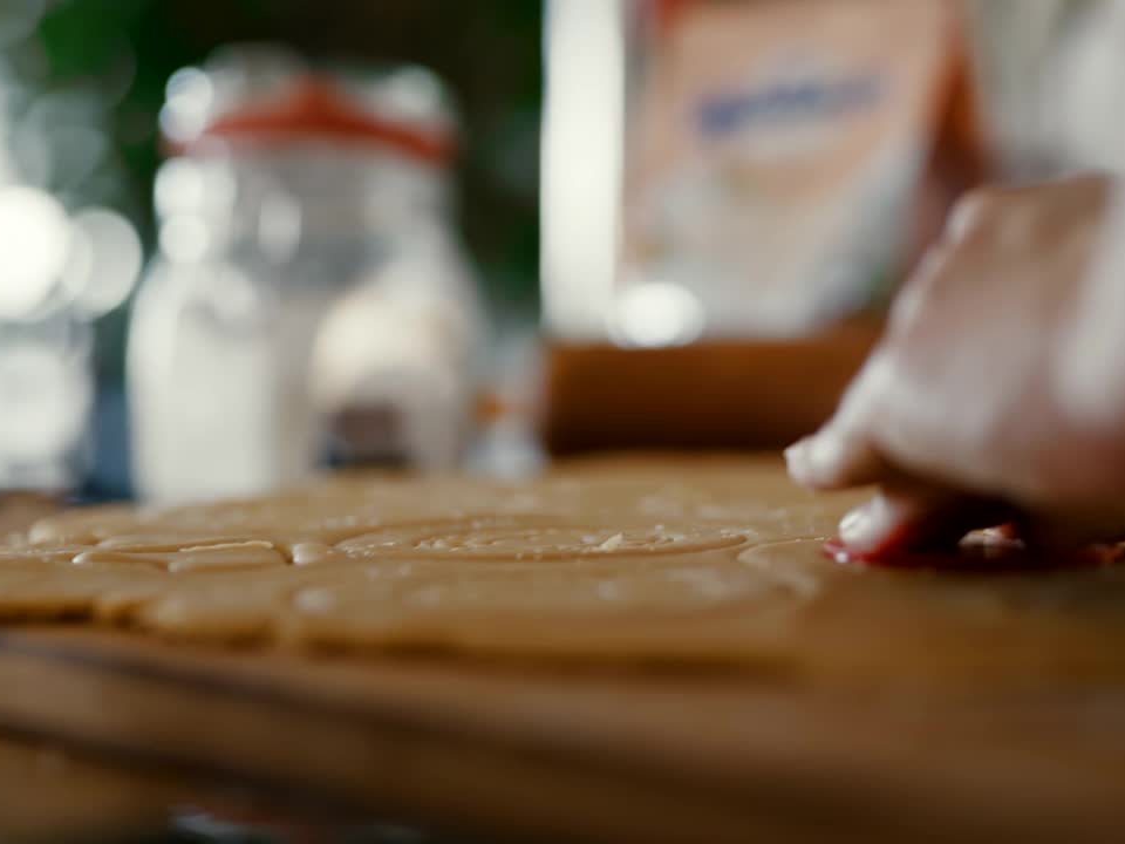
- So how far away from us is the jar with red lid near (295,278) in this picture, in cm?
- I'd say 66.6 centimetres.
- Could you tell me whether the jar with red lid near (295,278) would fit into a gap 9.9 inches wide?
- Yep
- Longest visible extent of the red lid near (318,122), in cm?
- 10.5 centimetres, roughly.
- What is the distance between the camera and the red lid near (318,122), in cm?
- 66.1 centimetres, roughly.
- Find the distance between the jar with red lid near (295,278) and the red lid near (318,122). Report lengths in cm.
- Around 6.1 centimetres.
